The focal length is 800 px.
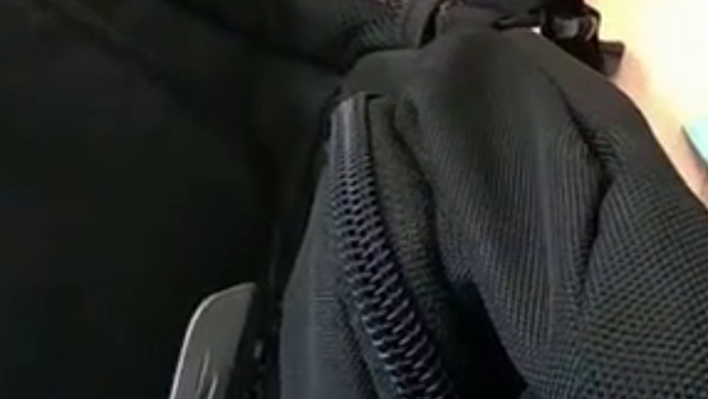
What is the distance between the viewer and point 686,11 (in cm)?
42.3

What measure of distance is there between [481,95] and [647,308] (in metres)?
0.052

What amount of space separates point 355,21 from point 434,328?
0.262 meters

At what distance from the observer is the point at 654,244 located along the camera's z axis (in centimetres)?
8.9

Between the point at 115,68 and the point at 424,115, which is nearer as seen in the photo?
the point at 424,115

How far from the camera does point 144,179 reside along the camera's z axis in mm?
337

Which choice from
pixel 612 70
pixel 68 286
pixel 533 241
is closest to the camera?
pixel 533 241

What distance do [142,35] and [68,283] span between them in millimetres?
101

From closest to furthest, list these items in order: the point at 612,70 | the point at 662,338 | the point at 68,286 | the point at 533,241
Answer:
1. the point at 662,338
2. the point at 533,241
3. the point at 68,286
4. the point at 612,70

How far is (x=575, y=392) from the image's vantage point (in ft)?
0.257

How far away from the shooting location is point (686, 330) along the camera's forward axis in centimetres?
7.7

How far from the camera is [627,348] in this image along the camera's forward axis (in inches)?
3.08

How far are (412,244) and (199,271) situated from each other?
238 millimetres

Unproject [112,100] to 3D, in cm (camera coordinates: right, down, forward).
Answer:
(-9.0, -3.7, 33.7)

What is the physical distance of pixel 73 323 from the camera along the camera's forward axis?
1.049 feet

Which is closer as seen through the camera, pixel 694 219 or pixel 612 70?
pixel 694 219

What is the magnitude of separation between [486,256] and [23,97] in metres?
0.263

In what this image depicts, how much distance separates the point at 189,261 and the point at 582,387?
274 millimetres

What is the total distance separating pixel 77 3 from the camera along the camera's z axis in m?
0.339

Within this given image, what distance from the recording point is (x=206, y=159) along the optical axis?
1.138 ft

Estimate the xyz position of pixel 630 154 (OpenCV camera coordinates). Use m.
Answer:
(0.037, -0.006, 0.104)

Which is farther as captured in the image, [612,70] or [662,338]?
[612,70]

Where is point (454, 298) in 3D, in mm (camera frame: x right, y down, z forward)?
(14, 14, 110)
